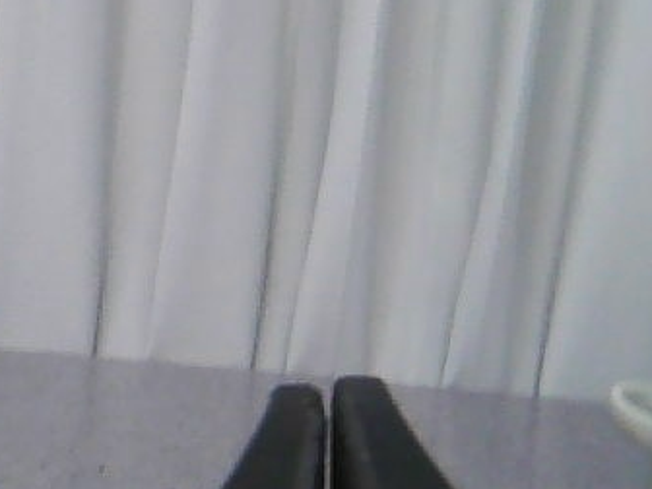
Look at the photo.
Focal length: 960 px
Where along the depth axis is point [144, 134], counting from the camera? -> Roughly 0.769 m.
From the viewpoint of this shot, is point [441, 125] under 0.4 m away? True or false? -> False.
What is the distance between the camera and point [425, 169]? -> Roughly 0.789 m.
